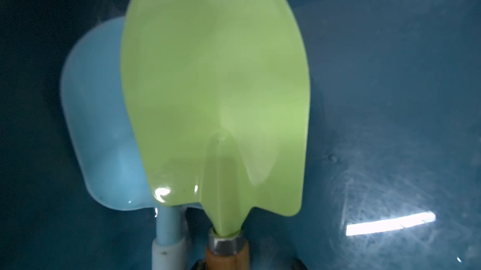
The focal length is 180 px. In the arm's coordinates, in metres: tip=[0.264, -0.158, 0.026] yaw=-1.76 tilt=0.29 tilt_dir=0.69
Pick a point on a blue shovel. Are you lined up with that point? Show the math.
Blue shovel: at (95, 134)
Where the gripper would land: (252, 253)
Offset right in the picture ≈ -0.064 m
Offset up in the picture ≈ 0.060 m
Picture right, in the arm's axes = (cos(yaw), sin(yaw)) = (cos(-1.76), sin(-1.76)) = (-0.188, -0.982)
Picture up, in the arm's axes = (-sin(yaw), cos(yaw)) = (0.982, -0.188)
Move = offset right · picture right + offset up · picture up = -0.064 · (-0.188, -0.982) + 0.060 · (0.982, -0.188) = (0.071, 0.052) m
New position = tip + move = (0.264, -0.158) + (0.071, 0.052) = (0.335, -0.106) m
Distance to move = √(0.071² + 0.052²) = 0.088 m
Lined up (within 0.02 m)? 0.088 ≥ 0.02, so no
